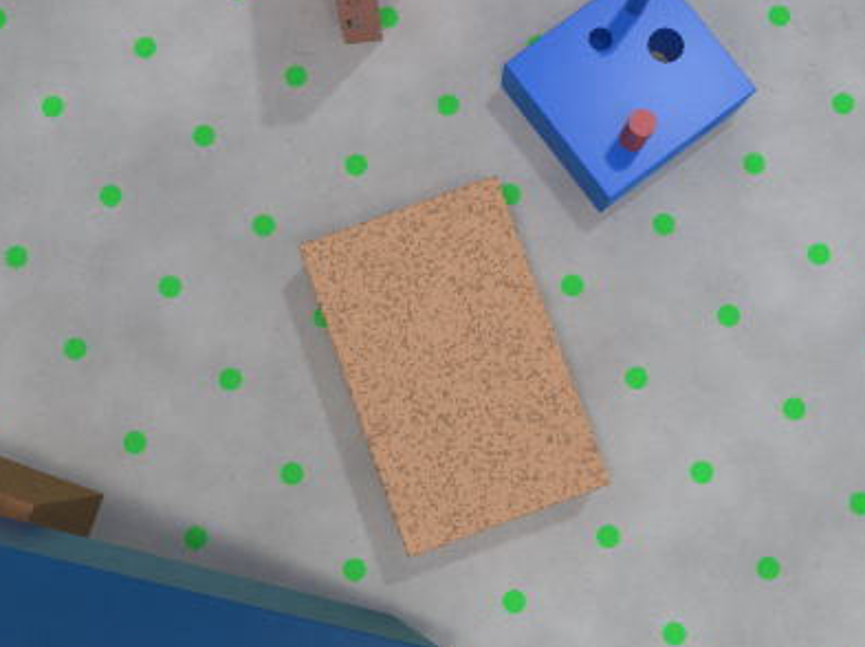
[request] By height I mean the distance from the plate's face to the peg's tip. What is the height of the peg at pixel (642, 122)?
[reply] about 2.0 cm
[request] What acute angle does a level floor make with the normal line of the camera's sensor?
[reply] about 84°
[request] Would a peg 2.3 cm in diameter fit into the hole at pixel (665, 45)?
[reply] nope
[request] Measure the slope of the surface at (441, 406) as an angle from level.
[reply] about 0°
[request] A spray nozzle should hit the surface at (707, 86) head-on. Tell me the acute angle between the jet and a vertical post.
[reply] about 0°
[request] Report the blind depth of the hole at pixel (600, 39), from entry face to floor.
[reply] about 1.3 cm
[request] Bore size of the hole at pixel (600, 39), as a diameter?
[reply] about 0.9 cm
